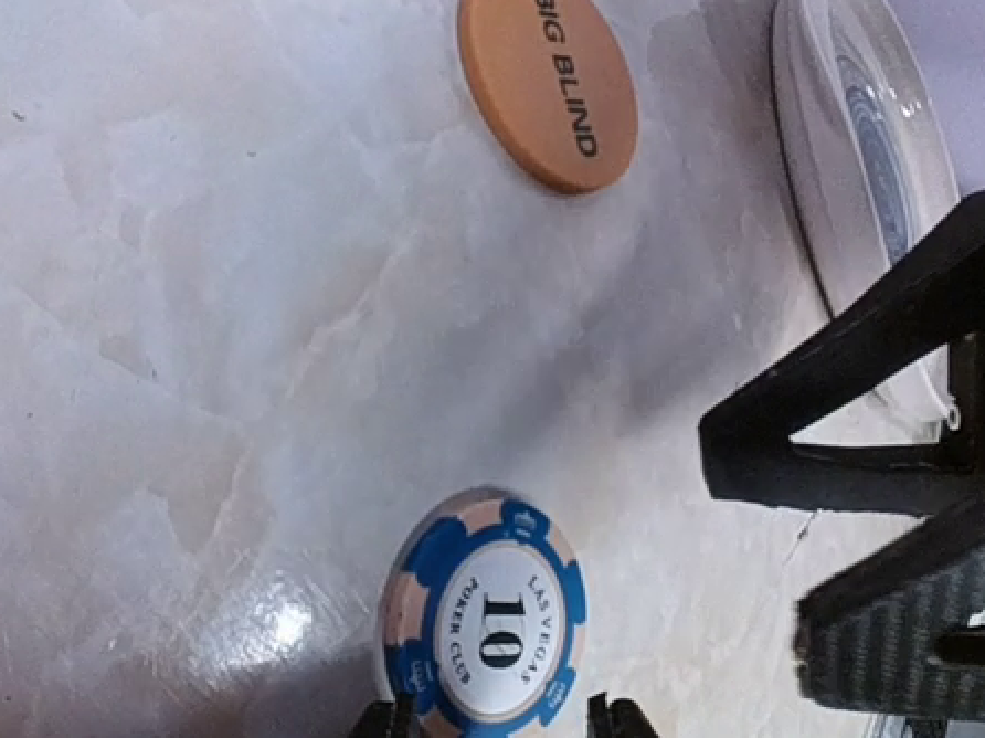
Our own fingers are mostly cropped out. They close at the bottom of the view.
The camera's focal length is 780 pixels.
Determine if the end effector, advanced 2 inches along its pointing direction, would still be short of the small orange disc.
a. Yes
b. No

a

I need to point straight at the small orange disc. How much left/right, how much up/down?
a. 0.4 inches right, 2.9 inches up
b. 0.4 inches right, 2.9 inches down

a

